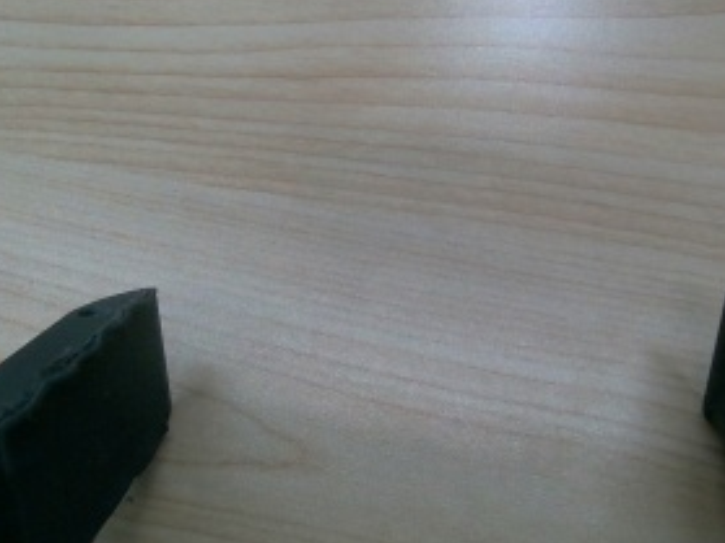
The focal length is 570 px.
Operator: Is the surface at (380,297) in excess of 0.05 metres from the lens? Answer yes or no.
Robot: yes
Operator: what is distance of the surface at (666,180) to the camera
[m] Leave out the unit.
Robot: 0.118
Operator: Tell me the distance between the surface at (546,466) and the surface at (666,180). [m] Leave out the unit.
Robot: 0.067
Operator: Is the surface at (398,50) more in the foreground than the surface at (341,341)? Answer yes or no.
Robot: no
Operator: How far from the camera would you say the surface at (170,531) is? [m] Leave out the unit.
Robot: 0.093
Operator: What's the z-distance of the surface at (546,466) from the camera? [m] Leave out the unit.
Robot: 0.094
